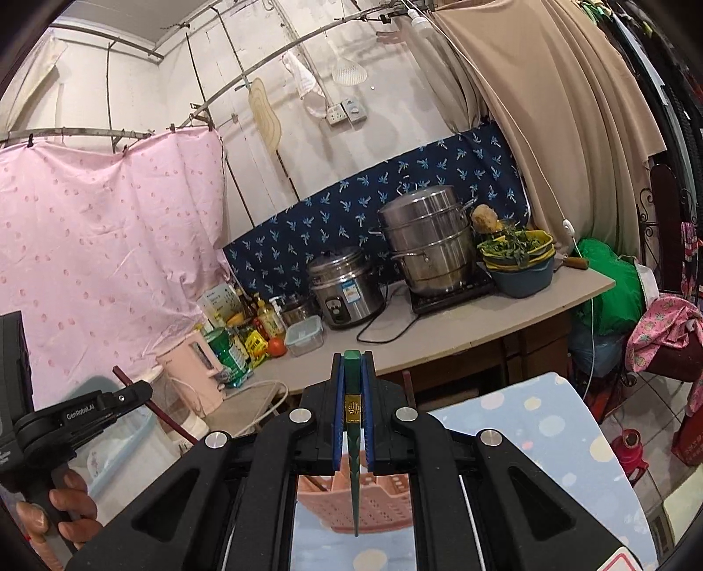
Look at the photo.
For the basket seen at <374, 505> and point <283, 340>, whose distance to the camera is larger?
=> point <283, 340>
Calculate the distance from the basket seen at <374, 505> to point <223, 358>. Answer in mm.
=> 771
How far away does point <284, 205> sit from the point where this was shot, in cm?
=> 128.0
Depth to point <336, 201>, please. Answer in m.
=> 1.130
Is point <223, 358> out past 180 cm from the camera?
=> no
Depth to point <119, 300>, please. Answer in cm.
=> 65.3
